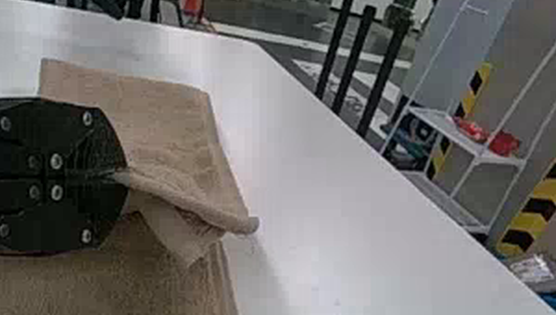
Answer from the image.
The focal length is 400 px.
Prompt: Please tell me the depth of pixel (267,32) as seen from the camera. Tell me briefly.
Response: Close to 5.89 m.

Prompt: In this picture, how far from the camera is pixel (514,52)? Tell me briefly.
Response: Close to 2.07 m.

Prompt: Compared with pixel (440,162), is pixel (373,176) farther from the camera?
Response: no

Prompt: Pixel (353,84) or pixel (165,264): which one is farther away from the camera? Tell me briefly.
Response: Pixel (353,84) is farther.

Prompt: What's the range from the camera to pixel (406,160)? Tell me briefly.
Response: Around 2.74 m.

Prompt: How much distance lies between pixel (353,84) and pixel (373,176), point to point? Tell me briefly.
Response: It comes to 4.09 m.

Prompt: How far is pixel (165,264) from pixel (406,160)? Tell me briefly.
Response: It comes to 2.66 m.

Prompt: Between pixel (514,52) and pixel (440,162), how far is it? Tell me briefly.
Response: That's roughly 0.69 m.

